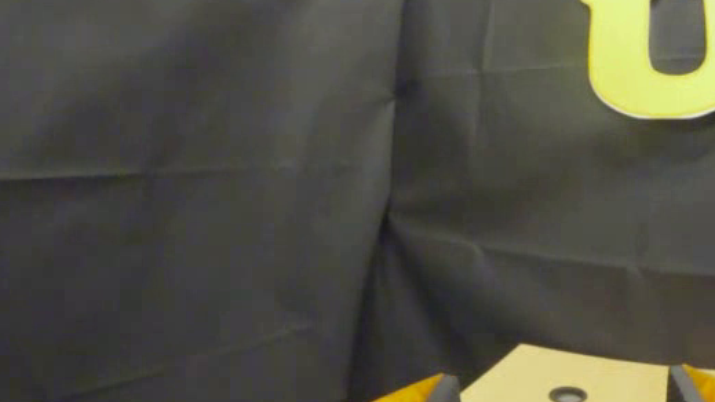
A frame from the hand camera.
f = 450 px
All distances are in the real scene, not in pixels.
**Question:** The spot at x=289, y=379 is how far from the spot at x=254, y=382?
**Answer:** 9.7cm

**Question:** What depth does the camera see the spot at x=254, y=382 at?
**Answer:** 89.2cm

**Question:** Checking: how far is the spot at x=429, y=314 from my camera right now?
**Answer:** 104.1cm

**Question:** How far from the spot at x=372, y=366 is the spot at x=346, y=132?
**Answer:** 70.7cm

**Question:** Depth to the spot at x=469, y=77, please.
**Answer:** 97.7cm

**Question:** Does the spot at x=289, y=379 or the spot at x=372, y=366 sit farther from the camera?
**Answer:** The spot at x=372, y=366

